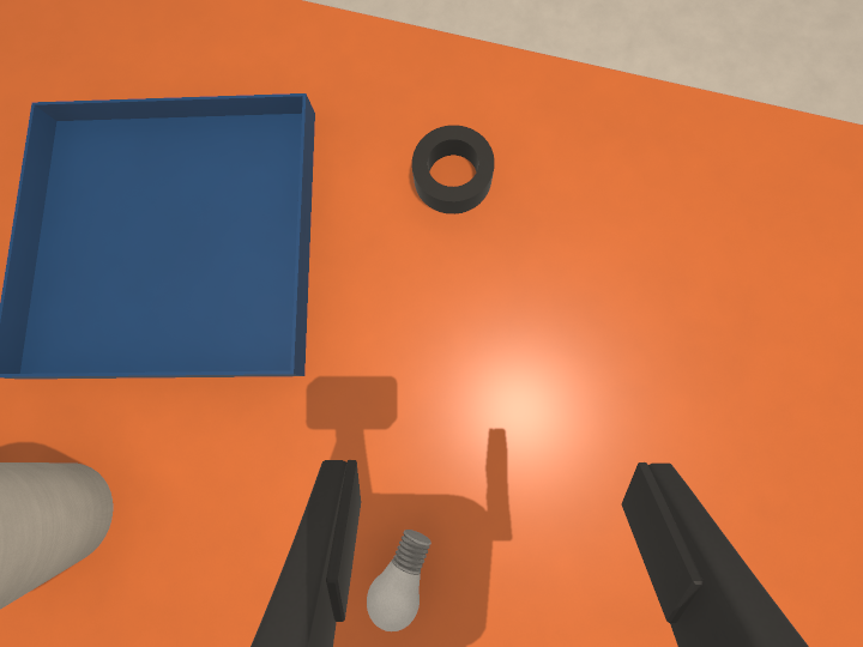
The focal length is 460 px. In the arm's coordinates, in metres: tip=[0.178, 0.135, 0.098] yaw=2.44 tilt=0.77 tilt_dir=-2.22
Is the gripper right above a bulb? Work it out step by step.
Bulb: pixel (399, 585)
Where the gripper would land if lowered straight down: (469, 439)
Offset right in the image ~ -0.038 m
Offset up in the image ~ -0.073 m
Image right, in the arm's axes = (cos(yaw), sin(yaw)) = (cos(2.44), sin(2.44)) = (-0.764, 0.645)
Image up, in the arm's axes = (-sin(yaw), cos(yaw)) = (-0.645, -0.764)
Move = offset right * image right + offset up * image up = -0.038 * (-0.764, 0.645) + (-0.073) * (-0.645, -0.764) = (0.076, 0.031) m
Target = tip + move = (0.178, 0.135) + (0.076, 0.031) = (0.254, 0.166) m
Distance to move = sqrt(0.076**2 + 0.031**2) = 0.082 m
Lined up (within 0.02 m)? 0.082 >= 0.02, so no
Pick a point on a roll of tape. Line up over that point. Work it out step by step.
Roll of tape: pixel (453, 146)
Where the gripper would land if lowered straight down: (469, 439)
Offset right in the image ~ -0.009 m
Offset up in the image ~ 0.185 m
Image right, in the arm's axes = (cos(yaw), sin(yaw)) = (cos(2.44), sin(2.44)) = (-0.764, 0.645)
Image up, in the arm's axes = (-sin(yaw), cos(yaw)) = (-0.645, -0.764)
Move = offset right * image right + offset up * image up = -0.009 * (-0.764, 0.645) + 0.185 * (-0.645, -0.764) = (-0.112, -0.147) m
Target = tip + move = (0.178, 0.135) + (-0.112, -0.147) = (0.066, -0.012) m
Distance to move = sqrt((-0.112)**2 + (-0.147)**2) = 0.185 m
Lined up before the move (within 0.02 m)? 0.185 >= 0.02, so no
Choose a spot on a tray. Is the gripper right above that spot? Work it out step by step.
Tray: pixel (161, 240)
Where the gripper would land if lowered straight down: (469, 439)
Offset right in the image ~ -0.202 m
Offset up in the image ~ 0.126 m
Image right, in the arm's axes = (cos(yaw), sin(yaw)) = (cos(2.44), sin(2.44)) = (-0.764, 0.645)
Image up, in the arm's axes = (-sin(yaw), cos(yaw)) = (-0.645, -0.764)
Move = offset right * image right + offset up * image up = -0.202 * (-0.764, 0.645) + 0.126 * (-0.645, -0.764) = (0.073, -0.227) m
Target = tip + move = (0.178, 0.135) + (0.073, -0.227) = (0.251, -0.092) m
Distance to move = sqrt(0.073**2 + (-0.227)**2) = 0.238 m
Lined up (within 0.02 m)? 0.238 >= 0.02, so no
